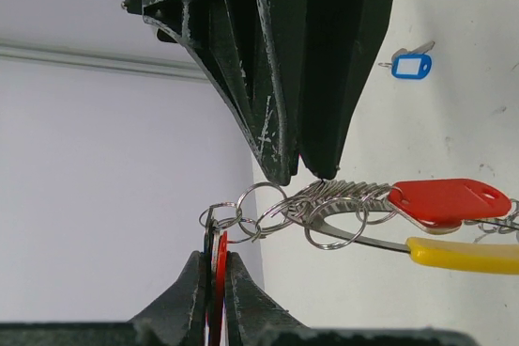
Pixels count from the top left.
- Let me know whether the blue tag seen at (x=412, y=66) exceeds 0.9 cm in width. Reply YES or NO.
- YES.
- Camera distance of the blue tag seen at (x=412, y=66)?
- Around 352 mm.
